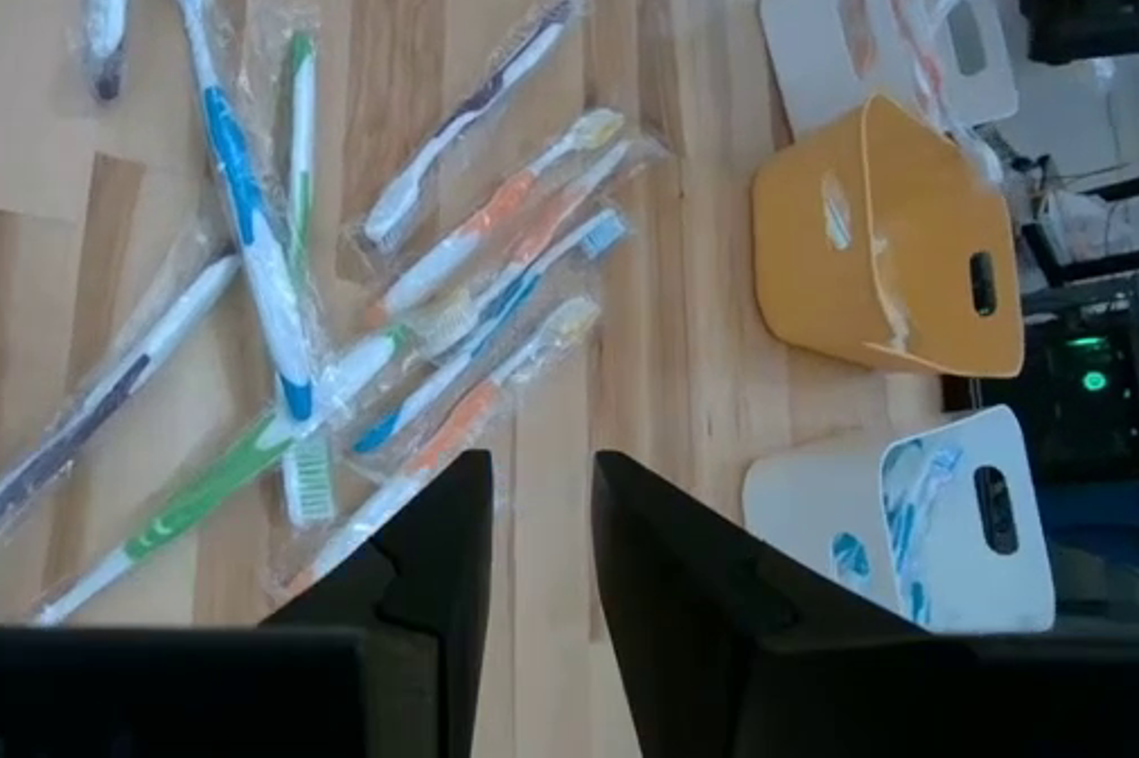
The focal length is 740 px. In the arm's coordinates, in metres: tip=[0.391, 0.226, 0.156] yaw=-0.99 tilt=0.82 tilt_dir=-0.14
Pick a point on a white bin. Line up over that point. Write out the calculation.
White bin: pixel (817, 488)
Going straight down, the gripper lands at: (226, 499)
Offset right in the image: about 0.291 m
Offset up in the image: about 0.009 m
Image right, in the arm's axes = (cos(yaw), sin(yaw)) = (cos(-0.99), sin(-0.99)) = (0.549, -0.836)
Image up, in the arm's axes = (-sin(yaw), cos(yaw)) = (0.836, 0.549)
Move = offset right * image right + offset up * image up = 0.291 * (0.549, -0.836) + 0.009 * (0.836, 0.549) = (0.167, -0.238) m
New position = tip + move = (0.391, 0.226) + (0.167, -0.238) = (0.558, -0.012) m
Length of the move = sqrt(0.167^2 + (-0.238)^2) = 0.291 m
Lined up to begin with (within 0.02 m)? 0.291 >= 0.02, so no
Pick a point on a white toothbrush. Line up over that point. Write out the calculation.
White toothbrush: pixel (592, 129)
Going straight down, the gripper lands at: (226, 499)
Offset right in the image: about 0.165 m
Offset up in the image: about 0.181 m
Image right, in the arm's axes = (cos(yaw), sin(yaw)) = (cos(-0.99), sin(-0.99)) = (0.549, -0.836)
Image up, in the arm's axes = (-sin(yaw), cos(yaw)) = (0.836, 0.549)
Move = offset right * image right + offset up * image up = 0.165 * (0.549, -0.836) + 0.181 * (0.836, 0.549) = (0.242, -0.039) m
New position = tip + move = (0.391, 0.226) + (0.242, -0.039) = (0.633, 0.187) m
Length of the move = sqrt(0.242^2 + (-0.039)^2) = 0.245 m
Lined up to begin with (within 0.02 m)? 0.245 >= 0.02, so no
